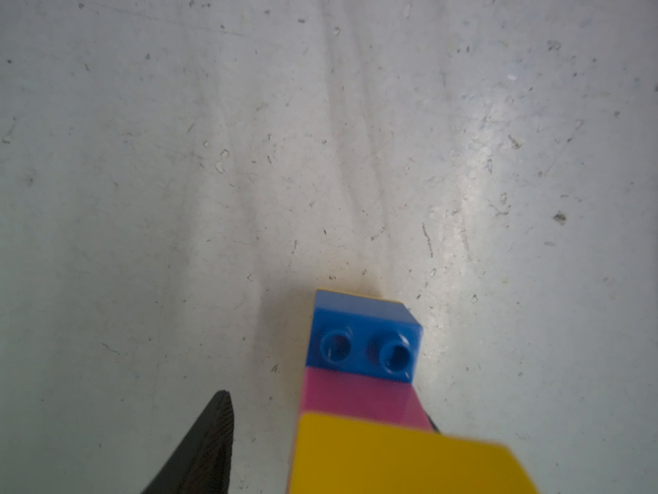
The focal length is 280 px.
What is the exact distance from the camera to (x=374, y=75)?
0.103 m

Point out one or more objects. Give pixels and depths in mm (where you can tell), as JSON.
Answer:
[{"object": "blue brick", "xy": [364, 342], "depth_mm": 88}, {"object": "pink brick", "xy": [358, 395]}, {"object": "yellow brick", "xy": [401, 461], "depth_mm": 47}]

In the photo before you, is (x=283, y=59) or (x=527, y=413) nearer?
(x=283, y=59)

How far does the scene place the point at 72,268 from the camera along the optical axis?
105mm

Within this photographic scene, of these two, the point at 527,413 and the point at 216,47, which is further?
the point at 527,413

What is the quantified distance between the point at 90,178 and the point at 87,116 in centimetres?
2.1

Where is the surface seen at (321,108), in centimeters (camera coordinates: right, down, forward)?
(-0.3, -4.8, 10.3)

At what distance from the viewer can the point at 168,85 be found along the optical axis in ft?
0.327

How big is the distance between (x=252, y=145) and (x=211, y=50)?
0.112 ft

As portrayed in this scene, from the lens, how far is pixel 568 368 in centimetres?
12.0

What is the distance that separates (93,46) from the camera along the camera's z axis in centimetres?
9.7

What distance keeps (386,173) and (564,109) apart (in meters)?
0.070

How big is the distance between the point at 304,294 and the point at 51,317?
102 mm

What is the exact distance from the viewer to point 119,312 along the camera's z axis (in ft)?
0.355

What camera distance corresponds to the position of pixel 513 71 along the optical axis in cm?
10.5

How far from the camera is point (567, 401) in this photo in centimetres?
12.2

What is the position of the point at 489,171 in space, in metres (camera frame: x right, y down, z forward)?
(0.061, -0.027, 0.109)
